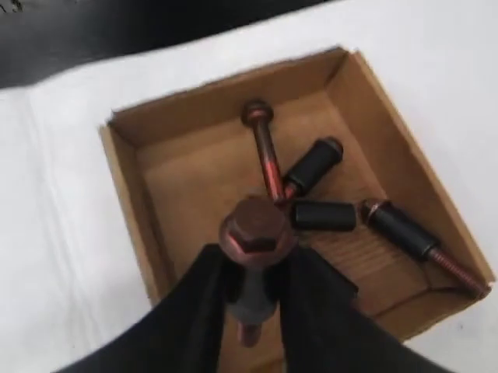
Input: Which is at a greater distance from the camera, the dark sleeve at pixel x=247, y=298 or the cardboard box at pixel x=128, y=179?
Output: the cardboard box
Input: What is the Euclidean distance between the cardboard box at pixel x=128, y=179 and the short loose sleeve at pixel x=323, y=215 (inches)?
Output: ~4.4 inches
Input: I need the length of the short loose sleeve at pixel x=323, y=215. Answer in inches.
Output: ~1.5 inches
